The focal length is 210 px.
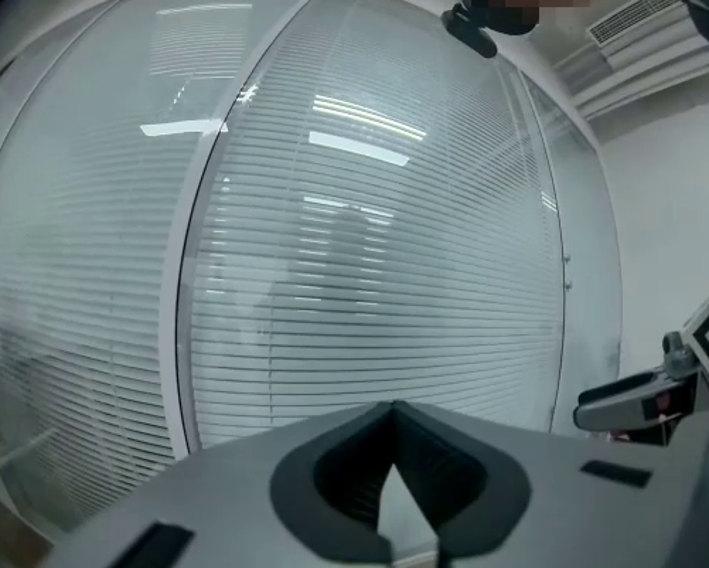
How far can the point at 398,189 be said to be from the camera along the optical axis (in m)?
0.425

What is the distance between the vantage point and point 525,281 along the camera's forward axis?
0.498 meters

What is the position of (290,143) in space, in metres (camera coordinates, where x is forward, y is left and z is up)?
(0.379, 0.129, 0.271)

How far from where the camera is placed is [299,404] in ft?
1.200

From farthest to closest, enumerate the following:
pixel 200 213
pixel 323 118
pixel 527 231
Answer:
1. pixel 527 231
2. pixel 323 118
3. pixel 200 213

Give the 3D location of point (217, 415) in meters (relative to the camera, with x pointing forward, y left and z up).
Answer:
(0.331, 0.265, -0.237)

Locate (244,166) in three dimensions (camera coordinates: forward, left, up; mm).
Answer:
(360, 208, 217)

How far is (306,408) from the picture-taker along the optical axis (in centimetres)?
36.8

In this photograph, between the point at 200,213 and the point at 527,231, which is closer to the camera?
the point at 200,213

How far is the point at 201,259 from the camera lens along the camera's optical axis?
34.0 centimetres

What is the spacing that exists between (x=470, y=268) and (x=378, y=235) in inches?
9.32

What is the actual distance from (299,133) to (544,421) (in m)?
1.174

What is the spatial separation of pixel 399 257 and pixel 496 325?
0.320 meters

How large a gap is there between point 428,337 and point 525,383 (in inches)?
16.82

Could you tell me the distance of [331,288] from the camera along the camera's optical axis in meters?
0.389

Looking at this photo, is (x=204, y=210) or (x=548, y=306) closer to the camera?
(x=204, y=210)

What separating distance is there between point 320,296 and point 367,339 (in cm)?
12.0

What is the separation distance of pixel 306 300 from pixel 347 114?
40.5 centimetres

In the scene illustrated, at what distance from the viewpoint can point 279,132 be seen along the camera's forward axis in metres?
0.374

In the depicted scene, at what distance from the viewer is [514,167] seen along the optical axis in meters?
0.513

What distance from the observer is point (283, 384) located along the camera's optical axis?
1.190 ft

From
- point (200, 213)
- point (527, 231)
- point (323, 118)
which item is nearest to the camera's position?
point (200, 213)

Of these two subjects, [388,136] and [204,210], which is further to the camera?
[388,136]
